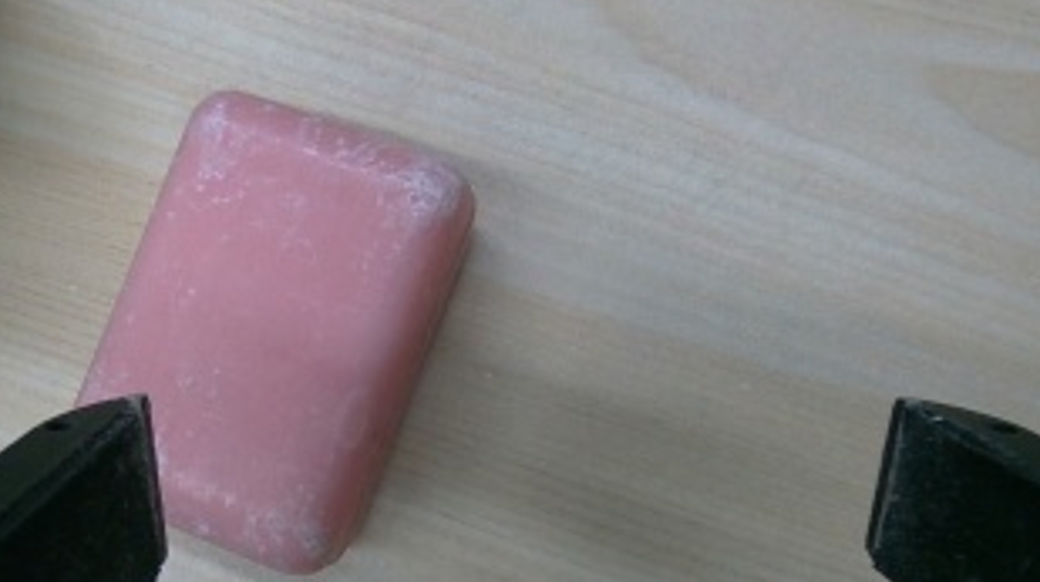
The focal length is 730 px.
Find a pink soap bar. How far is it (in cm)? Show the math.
Location: (270, 331)
Opposite edges: (191, 531), (352, 128)
Size in the image = √((352 - 191)² + (531 - 128)²) = 434 px
Actual size ≈ 7.4 cm
Depth = focal length · actual size / size in the image = 730 · 7.4 / 434 = 12.4 cm
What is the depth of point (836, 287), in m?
0.143
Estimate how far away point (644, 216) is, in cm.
14.8
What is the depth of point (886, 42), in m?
0.145
